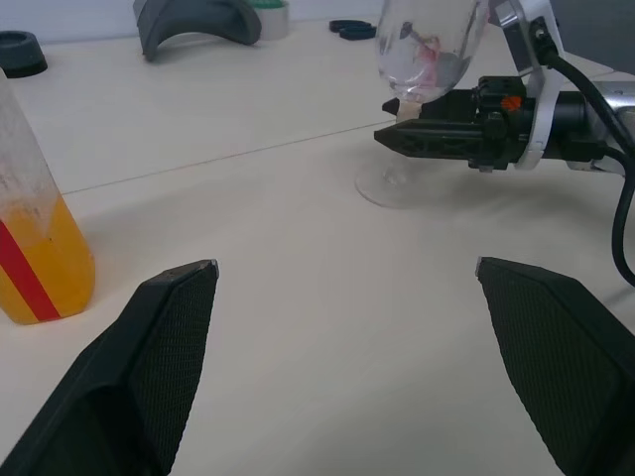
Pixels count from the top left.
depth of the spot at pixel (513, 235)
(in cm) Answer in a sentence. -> In camera coordinates, the spot at pixel (513, 235) has a depth of 30.0 centimetres.
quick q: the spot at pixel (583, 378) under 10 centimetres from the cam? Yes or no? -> yes
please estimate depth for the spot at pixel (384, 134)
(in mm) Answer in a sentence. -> Seen from the camera, the spot at pixel (384, 134) lies at a depth of 276 millimetres.
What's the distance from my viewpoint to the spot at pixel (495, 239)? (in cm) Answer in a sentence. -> The distance between the lens and the spot at pixel (495, 239) is 29.7 centimetres.
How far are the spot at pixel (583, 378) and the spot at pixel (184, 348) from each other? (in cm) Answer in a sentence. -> As the crow flies, the spot at pixel (583, 378) to the spot at pixel (184, 348) is 7.3 centimetres.
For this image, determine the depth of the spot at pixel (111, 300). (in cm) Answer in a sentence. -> Along the camera's viewing axis, the spot at pixel (111, 300) is 23.7 centimetres out.
